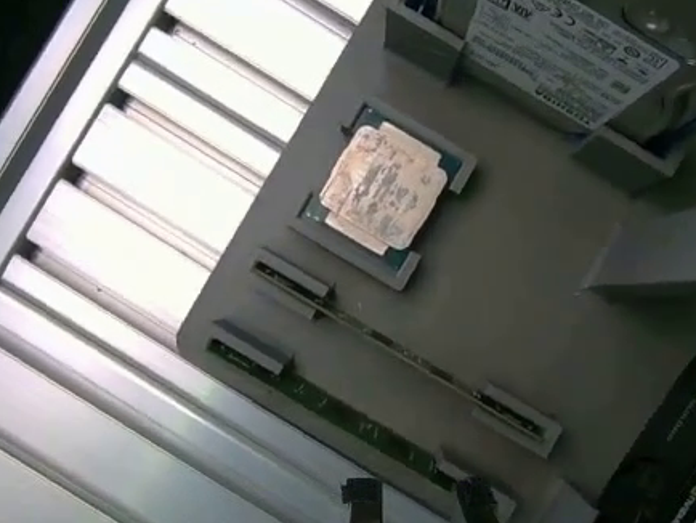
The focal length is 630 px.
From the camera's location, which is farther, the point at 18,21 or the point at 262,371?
the point at 18,21

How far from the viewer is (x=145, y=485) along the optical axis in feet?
0.922

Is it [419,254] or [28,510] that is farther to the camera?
[28,510]

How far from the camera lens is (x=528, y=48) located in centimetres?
21.9

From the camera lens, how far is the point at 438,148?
264 mm

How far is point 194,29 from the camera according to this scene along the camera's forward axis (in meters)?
0.292

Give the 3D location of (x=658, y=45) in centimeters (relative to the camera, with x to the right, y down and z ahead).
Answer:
(8.7, -6.1, 17.7)

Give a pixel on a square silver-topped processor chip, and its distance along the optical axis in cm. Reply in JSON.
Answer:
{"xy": [384, 186], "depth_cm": 26.2}

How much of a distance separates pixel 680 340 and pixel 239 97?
221 mm

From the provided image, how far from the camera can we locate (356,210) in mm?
262

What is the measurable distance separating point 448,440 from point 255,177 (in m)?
0.143

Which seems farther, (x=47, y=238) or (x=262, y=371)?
(x=47, y=238)

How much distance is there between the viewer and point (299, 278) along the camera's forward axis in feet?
0.825

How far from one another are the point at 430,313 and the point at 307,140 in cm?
9.2

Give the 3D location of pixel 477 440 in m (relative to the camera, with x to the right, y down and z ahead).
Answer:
(0.056, 0.077, 0.266)

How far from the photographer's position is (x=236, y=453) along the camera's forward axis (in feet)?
0.917

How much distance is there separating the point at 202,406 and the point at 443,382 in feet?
0.359

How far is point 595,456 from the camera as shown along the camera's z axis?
0.262m
